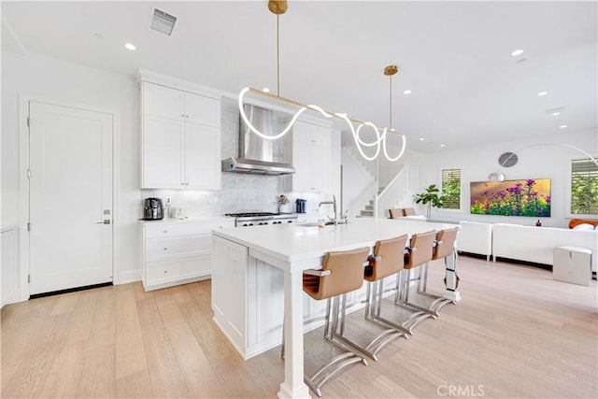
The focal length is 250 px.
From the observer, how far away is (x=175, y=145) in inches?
141

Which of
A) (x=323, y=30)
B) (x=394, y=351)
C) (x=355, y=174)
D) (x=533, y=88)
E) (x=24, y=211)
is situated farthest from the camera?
(x=355, y=174)

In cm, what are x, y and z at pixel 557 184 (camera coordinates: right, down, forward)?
(676, -39, 655)

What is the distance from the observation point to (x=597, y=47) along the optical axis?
2.70 m

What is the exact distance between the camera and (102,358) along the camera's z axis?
6.22 ft

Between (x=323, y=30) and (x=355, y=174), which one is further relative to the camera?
(x=355, y=174)

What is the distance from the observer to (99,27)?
8.11ft

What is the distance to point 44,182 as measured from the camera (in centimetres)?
302

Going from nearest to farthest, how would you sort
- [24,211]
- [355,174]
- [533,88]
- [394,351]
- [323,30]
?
[394,351] < [323,30] < [24,211] < [533,88] < [355,174]

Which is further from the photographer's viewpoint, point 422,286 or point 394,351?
point 422,286

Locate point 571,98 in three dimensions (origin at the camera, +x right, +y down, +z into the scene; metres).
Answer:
(4.48, -1.66, 4.12)

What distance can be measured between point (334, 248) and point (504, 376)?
1.48 metres

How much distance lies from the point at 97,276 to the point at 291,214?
2.94 meters

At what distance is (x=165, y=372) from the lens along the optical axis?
5.75 ft

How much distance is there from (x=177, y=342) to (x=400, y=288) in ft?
7.75

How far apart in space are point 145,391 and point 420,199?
8.17m

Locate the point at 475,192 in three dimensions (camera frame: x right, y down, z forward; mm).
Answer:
(5547, -235, 7883)

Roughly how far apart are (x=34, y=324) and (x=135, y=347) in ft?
4.00

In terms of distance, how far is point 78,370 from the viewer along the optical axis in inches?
69.4

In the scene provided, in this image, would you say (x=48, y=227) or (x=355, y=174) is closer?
(x=48, y=227)

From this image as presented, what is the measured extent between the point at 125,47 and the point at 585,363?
16.7 ft

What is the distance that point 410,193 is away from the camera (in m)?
8.53

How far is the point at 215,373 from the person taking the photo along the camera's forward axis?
175cm
